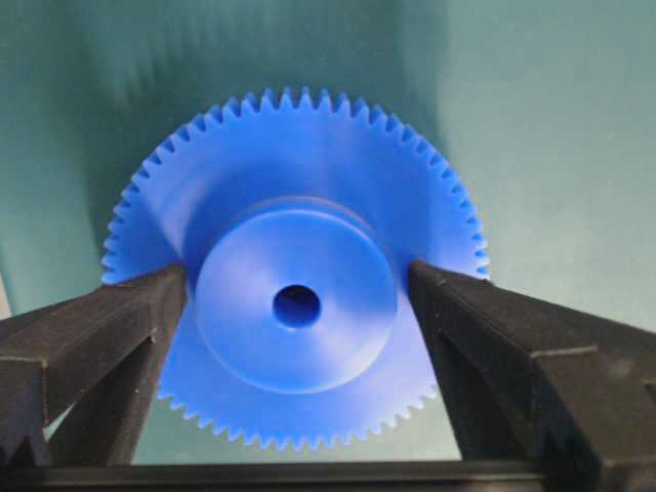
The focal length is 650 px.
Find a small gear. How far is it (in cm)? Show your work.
Location: (297, 277)
Endpoints: (221, 107), (380, 430)
Size in the image = sqrt((380 - 221)**2 + (430 - 107)**2) = 360 px
Actual size ~ 9.6 cm
Depth = focal length * actual size / size in the image = 650 * 9.6 / 360 = 17.3 cm
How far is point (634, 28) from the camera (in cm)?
16.8
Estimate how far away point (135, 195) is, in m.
0.165
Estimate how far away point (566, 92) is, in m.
0.174
